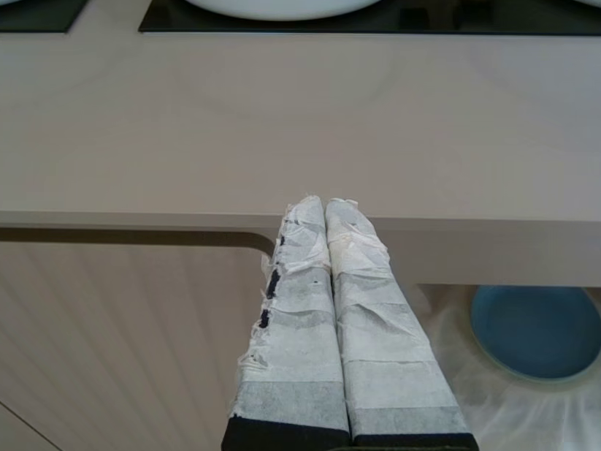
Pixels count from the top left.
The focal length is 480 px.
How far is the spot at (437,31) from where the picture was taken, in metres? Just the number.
0.513
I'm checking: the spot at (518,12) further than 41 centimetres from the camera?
yes
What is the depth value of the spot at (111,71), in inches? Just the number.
18.1
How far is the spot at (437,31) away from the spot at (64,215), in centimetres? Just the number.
41.0
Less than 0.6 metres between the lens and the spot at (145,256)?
yes
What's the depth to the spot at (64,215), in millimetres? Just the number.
339
